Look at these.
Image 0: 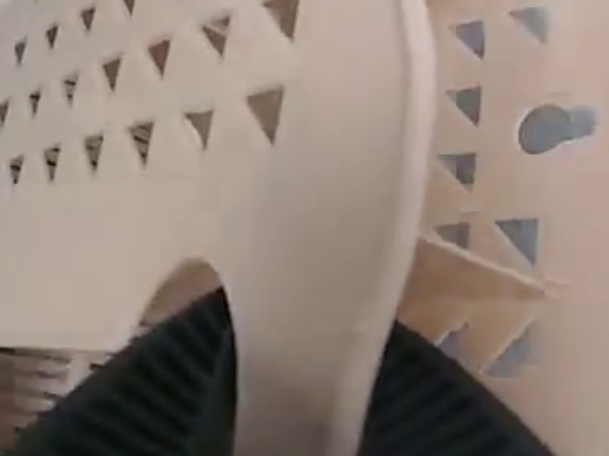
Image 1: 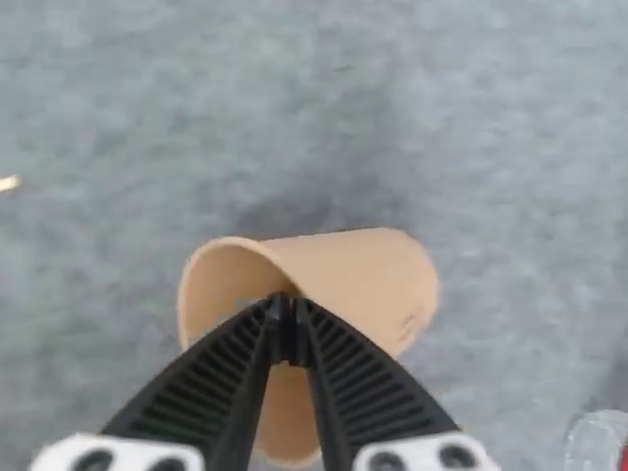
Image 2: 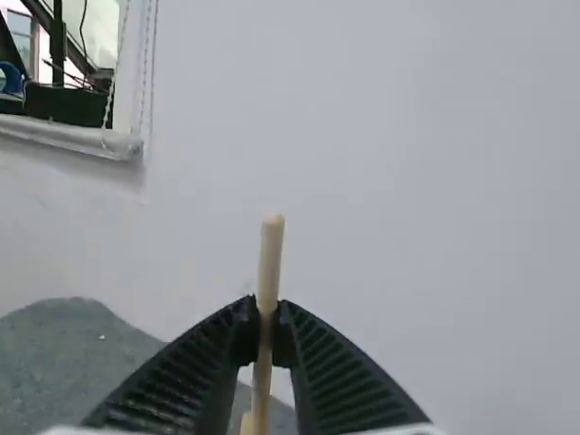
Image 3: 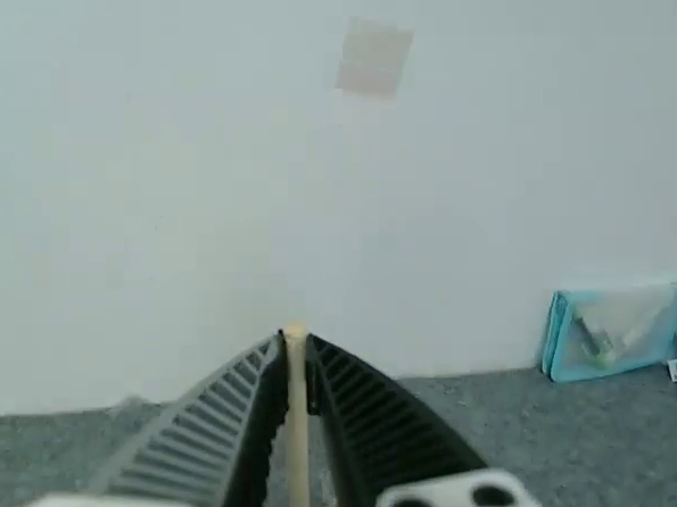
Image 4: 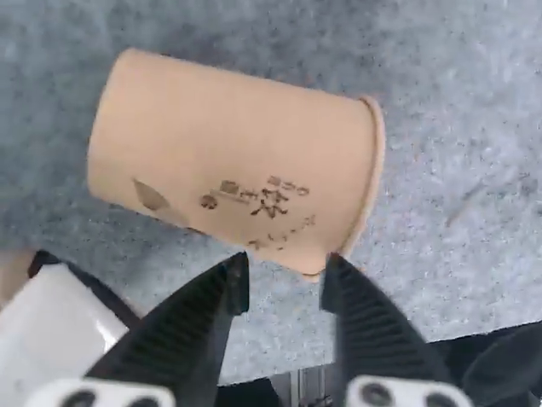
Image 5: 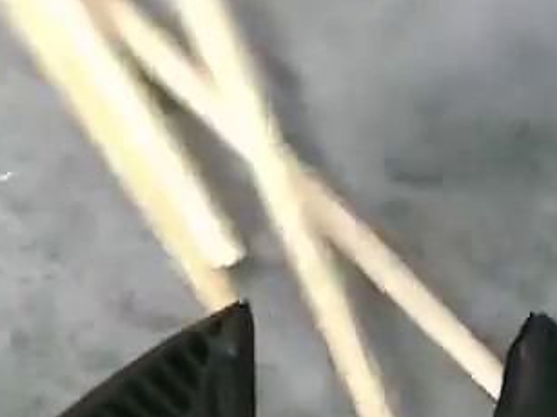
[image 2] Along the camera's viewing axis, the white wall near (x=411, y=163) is 14.4 inches out.
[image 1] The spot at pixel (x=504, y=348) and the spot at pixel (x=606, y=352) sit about 3.2 inches from each other.
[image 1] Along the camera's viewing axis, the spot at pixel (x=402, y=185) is 9.1 inches out.
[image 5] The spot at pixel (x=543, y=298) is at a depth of 6.3 inches.
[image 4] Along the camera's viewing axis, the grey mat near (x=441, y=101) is 7.8 inches out.
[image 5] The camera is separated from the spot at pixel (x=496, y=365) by 6.3 inches.
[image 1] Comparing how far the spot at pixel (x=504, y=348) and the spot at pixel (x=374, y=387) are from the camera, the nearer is the spot at pixel (x=374, y=387).
